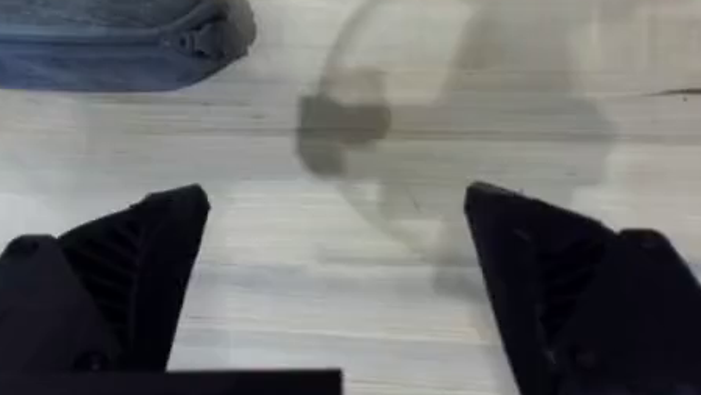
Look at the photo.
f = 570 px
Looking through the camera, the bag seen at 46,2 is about 11 inches away.
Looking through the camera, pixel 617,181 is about 15 inches away.
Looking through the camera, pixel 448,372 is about 16 inches away.
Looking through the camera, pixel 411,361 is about 16 inches away.
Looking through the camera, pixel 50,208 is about 16 inches away.
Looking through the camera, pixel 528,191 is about 15 inches away.
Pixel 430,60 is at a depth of 14 inches.
